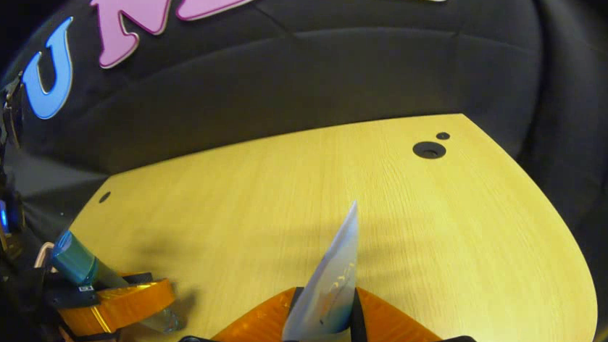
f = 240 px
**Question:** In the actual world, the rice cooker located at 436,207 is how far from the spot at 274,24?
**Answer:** I don't see the rice cooker anywhere in the frame.

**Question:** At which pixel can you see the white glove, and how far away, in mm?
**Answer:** I can't find the white glove in this picture.

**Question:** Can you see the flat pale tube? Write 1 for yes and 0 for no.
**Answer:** 1

